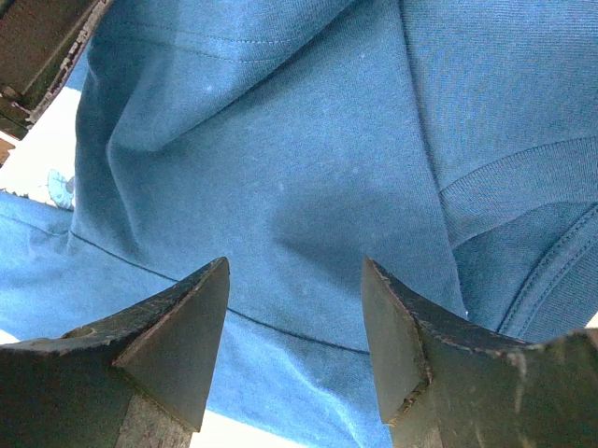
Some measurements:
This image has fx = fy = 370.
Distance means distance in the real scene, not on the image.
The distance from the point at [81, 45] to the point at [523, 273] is 19 centimetres.
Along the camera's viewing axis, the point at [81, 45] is 13 centimetres out.
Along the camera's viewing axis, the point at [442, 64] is 13 centimetres out.
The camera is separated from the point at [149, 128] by 17 centimetres.
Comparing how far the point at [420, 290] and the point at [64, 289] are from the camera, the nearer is the point at [420, 290].
